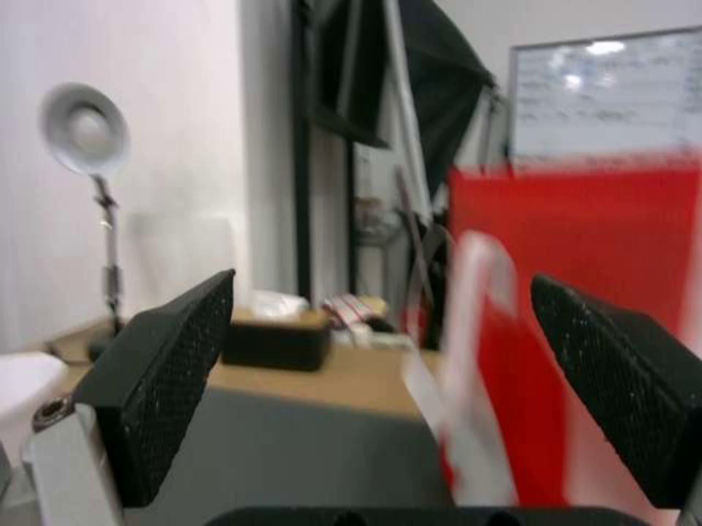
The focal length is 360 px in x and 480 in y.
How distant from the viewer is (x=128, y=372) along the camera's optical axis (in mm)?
72

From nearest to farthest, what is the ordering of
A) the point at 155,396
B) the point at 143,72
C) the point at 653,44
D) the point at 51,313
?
the point at 155,396 → the point at 143,72 → the point at 51,313 → the point at 653,44

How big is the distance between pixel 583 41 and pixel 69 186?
8.940 ft

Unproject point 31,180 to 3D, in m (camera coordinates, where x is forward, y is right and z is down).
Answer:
(1.036, -0.951, -0.188)

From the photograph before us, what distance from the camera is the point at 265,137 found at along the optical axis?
3.021 feet

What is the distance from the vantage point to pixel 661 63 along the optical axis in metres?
2.125

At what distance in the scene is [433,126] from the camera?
1270 millimetres

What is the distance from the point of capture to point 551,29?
7.497 ft

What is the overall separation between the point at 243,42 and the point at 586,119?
7.501 ft

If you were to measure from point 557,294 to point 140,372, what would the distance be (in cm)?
11.2

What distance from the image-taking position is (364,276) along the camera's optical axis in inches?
66.08

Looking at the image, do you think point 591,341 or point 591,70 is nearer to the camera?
point 591,341

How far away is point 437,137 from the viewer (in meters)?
1.285

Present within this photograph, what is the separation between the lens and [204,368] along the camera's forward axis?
0.320ft

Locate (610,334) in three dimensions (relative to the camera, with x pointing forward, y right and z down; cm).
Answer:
(8.7, 6.3, 1.3)

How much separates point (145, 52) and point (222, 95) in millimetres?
232

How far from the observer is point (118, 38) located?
0.899m

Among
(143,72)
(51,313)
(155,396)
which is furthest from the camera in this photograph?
(51,313)

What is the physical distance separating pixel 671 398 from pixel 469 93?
53.71 inches

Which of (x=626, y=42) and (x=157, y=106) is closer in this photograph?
(x=157, y=106)

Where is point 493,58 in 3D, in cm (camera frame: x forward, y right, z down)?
(241.1, 95.2, -105.4)

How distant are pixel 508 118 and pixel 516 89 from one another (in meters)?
0.150

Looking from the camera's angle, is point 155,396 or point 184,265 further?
point 184,265
